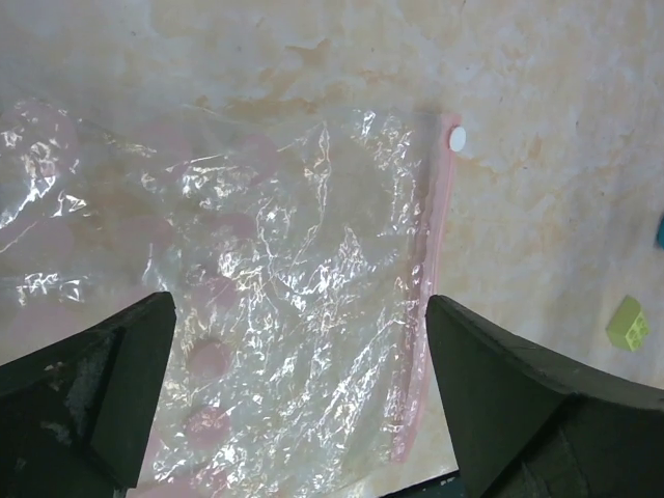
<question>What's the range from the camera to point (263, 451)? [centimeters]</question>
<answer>That's 28.0 cm.</answer>
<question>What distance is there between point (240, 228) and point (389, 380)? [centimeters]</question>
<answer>~16.5 cm</answer>
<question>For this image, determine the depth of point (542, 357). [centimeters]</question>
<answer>Approximately 10.0 cm.</answer>
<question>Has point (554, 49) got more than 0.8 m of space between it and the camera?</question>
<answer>No.</answer>
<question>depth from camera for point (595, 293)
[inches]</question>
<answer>The camera is 18.4 in from point (595, 293).</answer>
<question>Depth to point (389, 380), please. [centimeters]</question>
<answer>It's roughly 33.0 cm from the lens.</answer>
